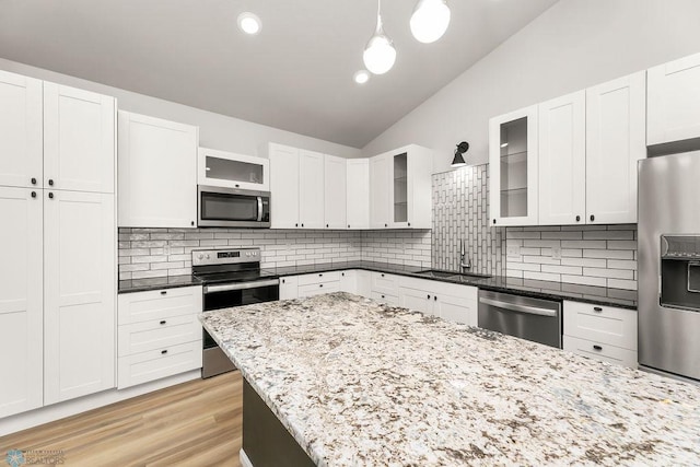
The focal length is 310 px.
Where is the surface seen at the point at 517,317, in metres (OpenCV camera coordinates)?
(1.33, 0.67, 2.43)

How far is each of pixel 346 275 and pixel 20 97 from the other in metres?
3.18

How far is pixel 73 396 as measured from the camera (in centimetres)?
222

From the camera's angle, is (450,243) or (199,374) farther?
(450,243)

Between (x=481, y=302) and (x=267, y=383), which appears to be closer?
(x=267, y=383)

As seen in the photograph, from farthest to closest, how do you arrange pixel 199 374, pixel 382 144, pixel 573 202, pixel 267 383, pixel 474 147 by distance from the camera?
pixel 382 144 → pixel 474 147 → pixel 199 374 → pixel 573 202 → pixel 267 383

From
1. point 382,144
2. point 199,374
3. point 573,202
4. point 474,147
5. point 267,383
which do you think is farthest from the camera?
point 382,144

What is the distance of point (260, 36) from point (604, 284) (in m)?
3.52

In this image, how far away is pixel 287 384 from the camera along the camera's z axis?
85cm

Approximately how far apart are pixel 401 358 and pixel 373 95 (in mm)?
3296

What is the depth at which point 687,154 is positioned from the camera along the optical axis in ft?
5.39

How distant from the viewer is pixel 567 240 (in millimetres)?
2707

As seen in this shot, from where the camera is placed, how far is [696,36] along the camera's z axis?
2127mm

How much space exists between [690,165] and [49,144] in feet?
12.9

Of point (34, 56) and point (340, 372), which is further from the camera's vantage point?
point (34, 56)

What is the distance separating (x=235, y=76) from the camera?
9.67 ft

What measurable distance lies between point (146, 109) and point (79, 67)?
536 millimetres

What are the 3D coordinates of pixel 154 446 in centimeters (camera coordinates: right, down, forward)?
(-123, 134, 194)

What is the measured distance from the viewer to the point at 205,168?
299 centimetres

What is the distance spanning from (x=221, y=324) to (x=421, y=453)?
1094mm

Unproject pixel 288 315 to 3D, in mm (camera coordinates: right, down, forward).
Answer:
(-309, 410, 1536)

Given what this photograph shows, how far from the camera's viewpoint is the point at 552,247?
2.79m

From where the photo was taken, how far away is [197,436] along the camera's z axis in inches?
79.8
